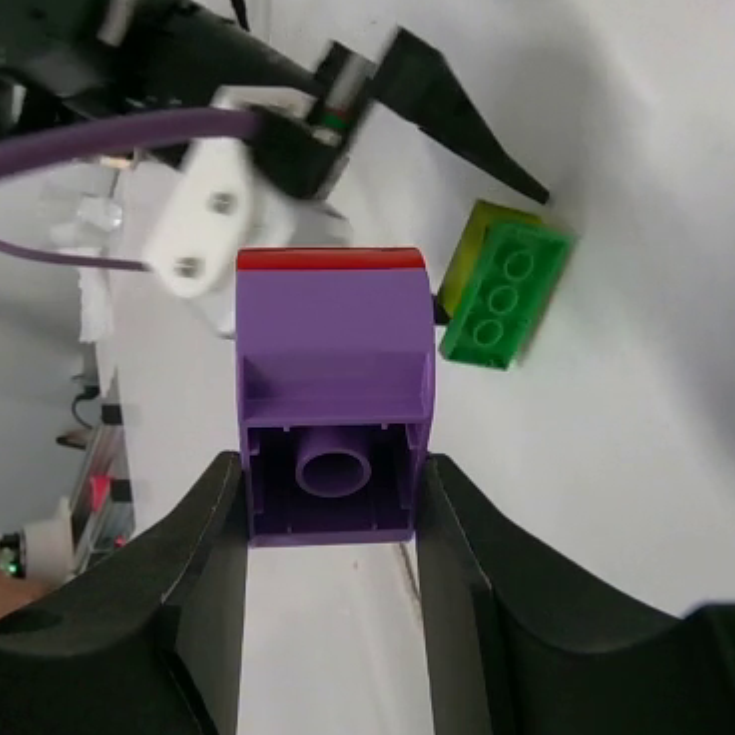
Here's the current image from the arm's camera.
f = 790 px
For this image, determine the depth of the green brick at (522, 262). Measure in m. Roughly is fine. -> Depth: 0.33 meters.
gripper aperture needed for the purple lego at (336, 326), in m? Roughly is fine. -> My estimate is 0.03 meters.
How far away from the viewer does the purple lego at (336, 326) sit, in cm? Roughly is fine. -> Around 12 centimeters.
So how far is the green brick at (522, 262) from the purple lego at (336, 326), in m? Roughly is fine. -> roughly 0.22 meters
